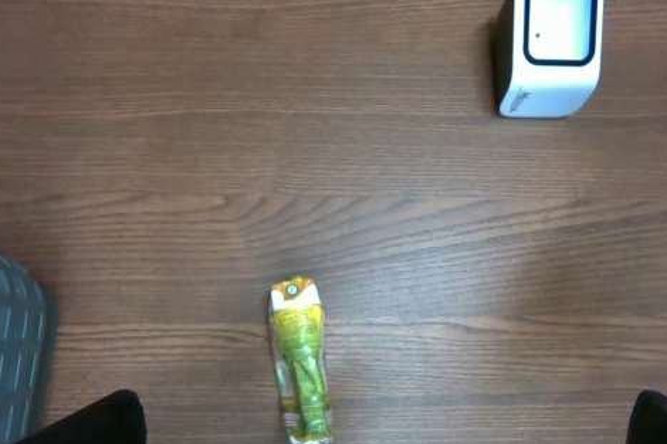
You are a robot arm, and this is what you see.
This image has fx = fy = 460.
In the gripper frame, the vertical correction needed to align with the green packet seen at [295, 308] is 13.3 cm down.
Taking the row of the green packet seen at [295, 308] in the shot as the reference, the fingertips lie below it.
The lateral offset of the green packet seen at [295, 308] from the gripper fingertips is 6.7 cm left.
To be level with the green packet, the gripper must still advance 24.7 cm.
